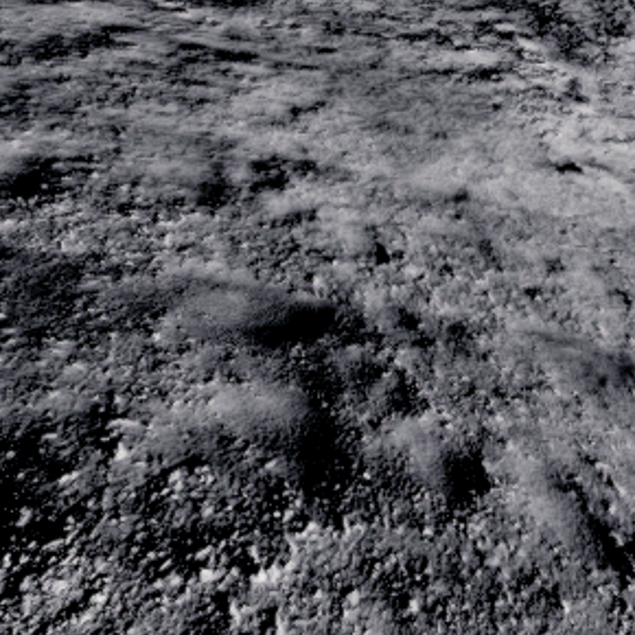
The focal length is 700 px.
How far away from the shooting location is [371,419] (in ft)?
18.6

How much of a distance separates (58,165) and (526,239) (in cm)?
704

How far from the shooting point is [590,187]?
14301 millimetres

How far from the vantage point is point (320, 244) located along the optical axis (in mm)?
8162

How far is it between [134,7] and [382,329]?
400 inches

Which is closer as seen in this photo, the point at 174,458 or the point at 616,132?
the point at 174,458

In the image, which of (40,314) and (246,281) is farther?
(246,281)

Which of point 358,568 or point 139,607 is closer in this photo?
point 139,607

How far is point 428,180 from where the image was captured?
1142 cm

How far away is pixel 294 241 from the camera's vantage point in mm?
7957

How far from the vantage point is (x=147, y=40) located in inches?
476

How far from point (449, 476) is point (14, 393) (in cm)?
306

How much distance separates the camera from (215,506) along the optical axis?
422cm

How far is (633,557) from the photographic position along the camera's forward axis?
5.44 meters

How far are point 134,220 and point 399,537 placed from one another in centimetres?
406

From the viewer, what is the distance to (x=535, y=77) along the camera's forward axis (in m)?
19.5

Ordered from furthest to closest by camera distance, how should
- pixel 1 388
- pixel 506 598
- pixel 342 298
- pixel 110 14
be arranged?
pixel 110 14 > pixel 342 298 > pixel 506 598 > pixel 1 388

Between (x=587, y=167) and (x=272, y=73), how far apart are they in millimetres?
7284

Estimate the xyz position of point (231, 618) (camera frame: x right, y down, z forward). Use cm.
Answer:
(-42, 139, 366)

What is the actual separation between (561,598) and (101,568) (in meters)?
2.83

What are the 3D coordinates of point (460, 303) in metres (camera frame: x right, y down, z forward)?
(1.67, -0.22, 8.37)

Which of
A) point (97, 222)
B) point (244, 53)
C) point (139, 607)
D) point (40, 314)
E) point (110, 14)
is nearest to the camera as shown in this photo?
point (139, 607)

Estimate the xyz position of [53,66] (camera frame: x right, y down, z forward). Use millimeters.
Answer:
(-3847, -3646, 9570)
